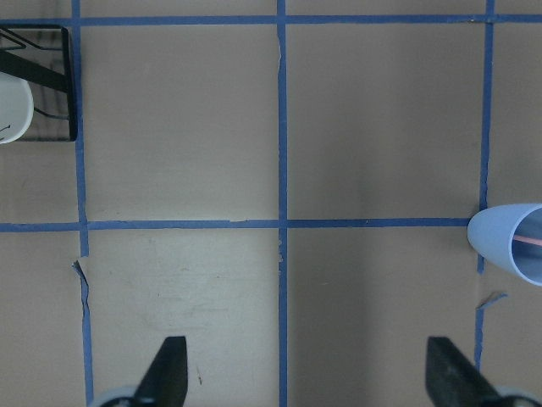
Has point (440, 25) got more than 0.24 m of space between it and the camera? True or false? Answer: True.
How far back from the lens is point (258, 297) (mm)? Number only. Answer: 479
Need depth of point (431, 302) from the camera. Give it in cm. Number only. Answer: 47.9
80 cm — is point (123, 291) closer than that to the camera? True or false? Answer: True.
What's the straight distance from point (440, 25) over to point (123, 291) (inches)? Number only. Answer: 19.4
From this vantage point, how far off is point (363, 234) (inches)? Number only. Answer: 18.6
